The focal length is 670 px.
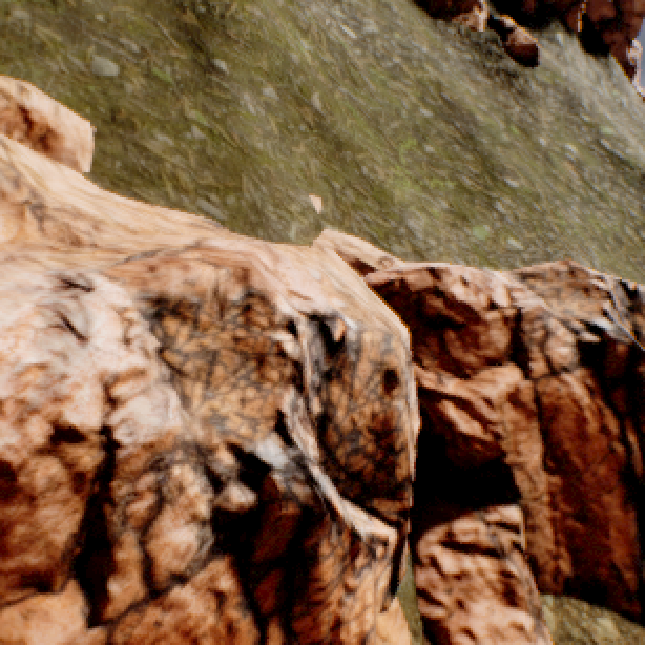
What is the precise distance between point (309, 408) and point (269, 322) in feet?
6.80

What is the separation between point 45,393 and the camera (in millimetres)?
9926

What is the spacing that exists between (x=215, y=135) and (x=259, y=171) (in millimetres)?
2351

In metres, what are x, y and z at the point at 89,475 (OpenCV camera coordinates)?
(-3.69, 2.41, 10.19)

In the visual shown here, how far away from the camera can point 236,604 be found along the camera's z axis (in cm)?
1200

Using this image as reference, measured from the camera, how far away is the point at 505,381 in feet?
72.6

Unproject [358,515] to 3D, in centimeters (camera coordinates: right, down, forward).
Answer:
(72, 434, 1529)

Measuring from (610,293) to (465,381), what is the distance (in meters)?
7.71

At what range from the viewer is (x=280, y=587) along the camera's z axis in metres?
12.7

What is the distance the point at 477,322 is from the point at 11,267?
49.8 ft

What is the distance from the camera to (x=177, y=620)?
36.1 ft

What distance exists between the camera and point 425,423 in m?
21.4

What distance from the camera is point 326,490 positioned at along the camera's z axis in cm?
1321

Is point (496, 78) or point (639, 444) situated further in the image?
point (496, 78)

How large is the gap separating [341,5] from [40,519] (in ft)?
154

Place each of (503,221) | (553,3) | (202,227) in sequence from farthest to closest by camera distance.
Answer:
(553,3) → (503,221) → (202,227)

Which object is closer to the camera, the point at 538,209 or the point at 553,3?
the point at 538,209

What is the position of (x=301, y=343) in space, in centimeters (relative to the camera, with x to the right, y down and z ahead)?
(-50, 43, 1382)

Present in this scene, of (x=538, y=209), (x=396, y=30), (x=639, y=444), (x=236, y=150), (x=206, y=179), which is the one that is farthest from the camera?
(x=396, y=30)

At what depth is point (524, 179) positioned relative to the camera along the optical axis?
45.2 m

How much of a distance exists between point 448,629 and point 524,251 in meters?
24.6

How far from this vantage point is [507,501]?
69.9ft

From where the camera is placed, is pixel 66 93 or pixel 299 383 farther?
pixel 66 93
